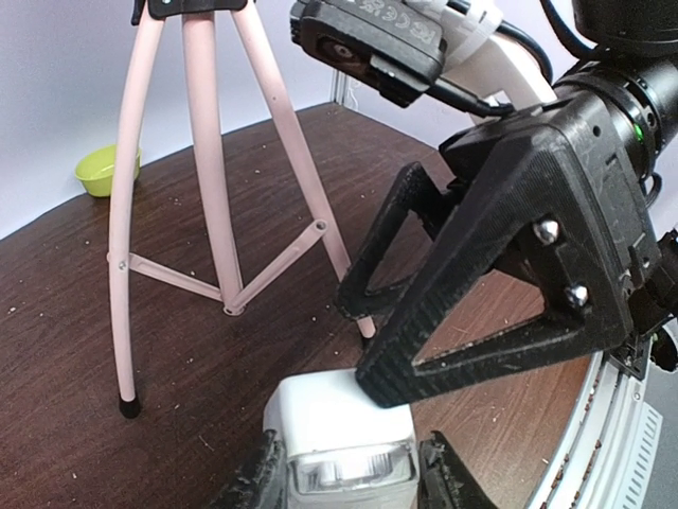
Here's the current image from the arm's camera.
Which one is farther, camera-wise: the surface at 183,246 or the surface at 309,386?
surface at 183,246

Find the depth of the surface at 91,39. I need it in inches. Leave out the unit.
14.4

Can you tell how far the surface at 52,214 is from the camera (inches)? Leave out the unit.
16.7

